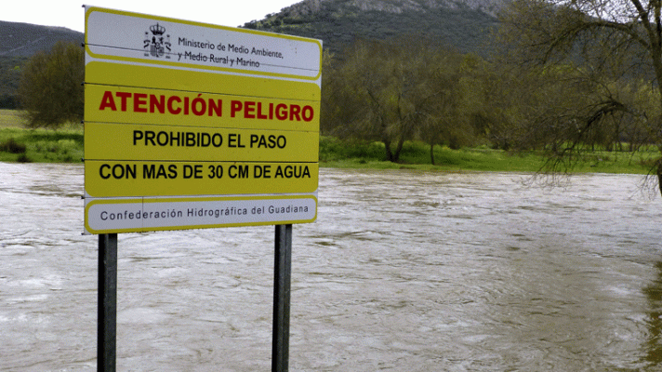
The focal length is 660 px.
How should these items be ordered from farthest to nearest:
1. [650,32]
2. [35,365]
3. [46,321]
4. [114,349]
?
[650,32] > [46,321] > [35,365] > [114,349]

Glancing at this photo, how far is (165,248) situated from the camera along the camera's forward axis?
1138 centimetres

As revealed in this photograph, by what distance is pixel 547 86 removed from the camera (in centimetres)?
1836

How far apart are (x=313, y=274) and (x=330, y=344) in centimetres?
329

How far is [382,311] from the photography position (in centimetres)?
752

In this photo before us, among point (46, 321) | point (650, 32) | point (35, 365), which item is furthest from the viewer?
point (650, 32)

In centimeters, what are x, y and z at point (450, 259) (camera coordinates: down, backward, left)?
(125, -1125, -205)

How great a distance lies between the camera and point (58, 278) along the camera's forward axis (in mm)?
8727

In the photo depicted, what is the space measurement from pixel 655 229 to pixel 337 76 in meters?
35.6

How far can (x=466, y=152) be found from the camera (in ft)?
180

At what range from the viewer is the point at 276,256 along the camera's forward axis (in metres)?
3.72

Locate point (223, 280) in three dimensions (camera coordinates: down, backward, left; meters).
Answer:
(1.29, -8.95, 1.46)

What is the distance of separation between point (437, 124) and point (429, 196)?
2205cm

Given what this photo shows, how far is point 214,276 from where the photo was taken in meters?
9.18

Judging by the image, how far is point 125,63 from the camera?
322cm

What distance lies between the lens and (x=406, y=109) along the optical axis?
149ft

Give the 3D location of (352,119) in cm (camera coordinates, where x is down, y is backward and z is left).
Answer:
(-491, -4850, -161)

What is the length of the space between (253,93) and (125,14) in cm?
80

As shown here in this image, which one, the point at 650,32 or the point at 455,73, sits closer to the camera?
the point at 650,32

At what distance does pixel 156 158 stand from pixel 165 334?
343 cm

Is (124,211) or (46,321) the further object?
(46,321)

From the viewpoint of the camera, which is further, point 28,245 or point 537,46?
point 537,46

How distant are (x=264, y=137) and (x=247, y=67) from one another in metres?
0.40
